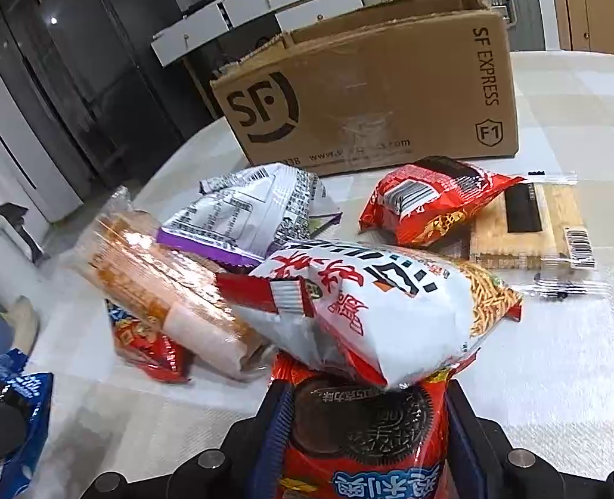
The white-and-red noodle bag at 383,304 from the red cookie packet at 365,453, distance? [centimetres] about 4.3 cm
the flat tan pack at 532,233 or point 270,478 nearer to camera point 270,478
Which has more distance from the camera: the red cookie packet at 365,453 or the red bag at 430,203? the red bag
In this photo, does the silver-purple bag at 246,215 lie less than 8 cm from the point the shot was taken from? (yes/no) no
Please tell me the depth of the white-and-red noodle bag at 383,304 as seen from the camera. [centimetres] about 8.9 cm
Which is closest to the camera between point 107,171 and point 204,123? point 204,123
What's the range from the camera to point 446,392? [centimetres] about 9.8 cm
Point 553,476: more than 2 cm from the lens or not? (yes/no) yes
